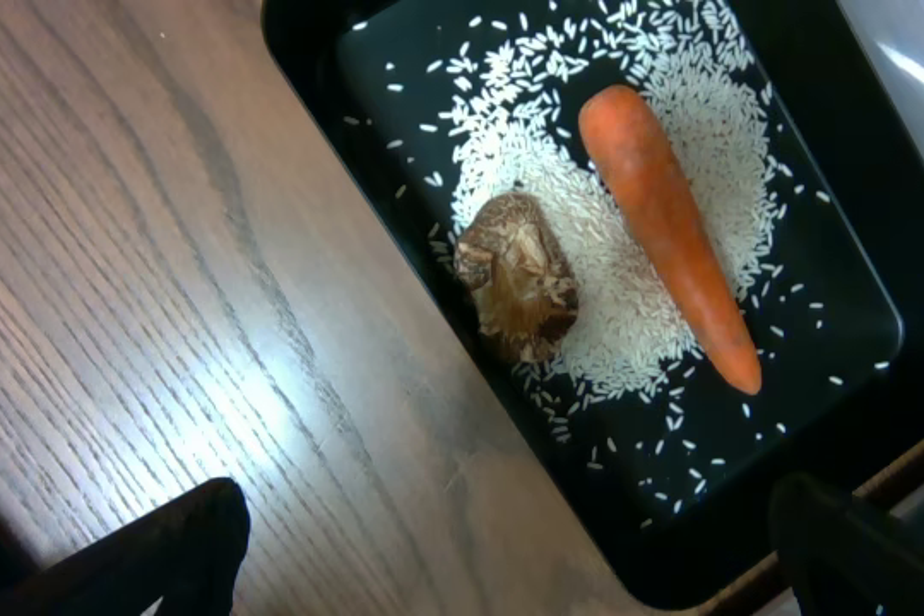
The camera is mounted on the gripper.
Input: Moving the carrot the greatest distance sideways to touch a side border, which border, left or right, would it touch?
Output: left
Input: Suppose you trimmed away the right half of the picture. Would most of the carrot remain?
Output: no
